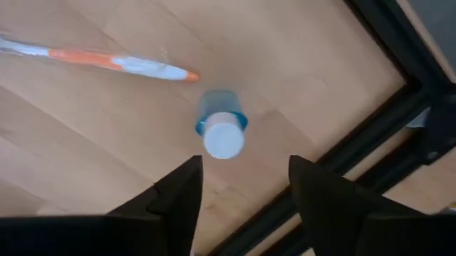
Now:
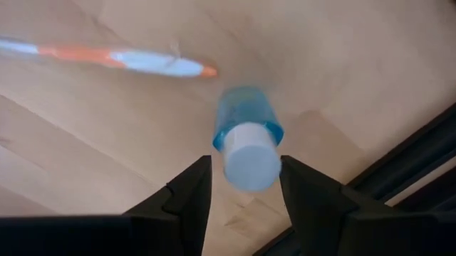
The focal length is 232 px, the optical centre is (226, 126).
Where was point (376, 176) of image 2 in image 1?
[324, 164]
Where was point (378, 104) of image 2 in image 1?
[323, 106]
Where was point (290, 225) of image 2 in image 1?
[257, 210]
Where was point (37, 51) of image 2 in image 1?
[47, 54]
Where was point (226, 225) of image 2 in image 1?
[203, 211]
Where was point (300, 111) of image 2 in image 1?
[264, 110]
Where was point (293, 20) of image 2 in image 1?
[257, 39]
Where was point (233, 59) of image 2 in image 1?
[211, 67]
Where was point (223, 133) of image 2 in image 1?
[203, 121]
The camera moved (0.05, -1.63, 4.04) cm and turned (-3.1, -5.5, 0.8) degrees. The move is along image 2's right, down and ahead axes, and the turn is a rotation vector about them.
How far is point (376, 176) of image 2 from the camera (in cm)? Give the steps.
Same point in image 1: (324, 164)
Lens distortion: small
With the camera's turn undone = (324, 164) rotated by (3.1, 5.5, -0.8) degrees = (351, 151)
Parallax in x = 351 − 376 = -25 px
Pixels from centre = 351 − 226 = 125 px
Depth = (focal length × move right − pixels from centre × move ahead) / parallax = (232 × 0.05 − 125 × 4.04) / (-25) = (11.6 − 505) / (-25) = -493.4 / (-25) = 19.7 cm
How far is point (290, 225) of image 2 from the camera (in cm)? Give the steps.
Same point in image 1: (257, 210)
Lens distortion: small
With the camera's turn undone = (257, 210) rotated by (3.1, 5.5, -0.8) degrees = (280, 197)
Parallax in y = 197 − 225 = -28 px
Pixels from centre = 197 − 126 = 71 px
Depth = (focal length × move down − pixels from centre × move ahead) / parallax = (232 × (-1.63) − 71 × 4.04) / (-28) = (-378.16 − 286.84) / (-28) = -665 / (-28) = 23.8 cm
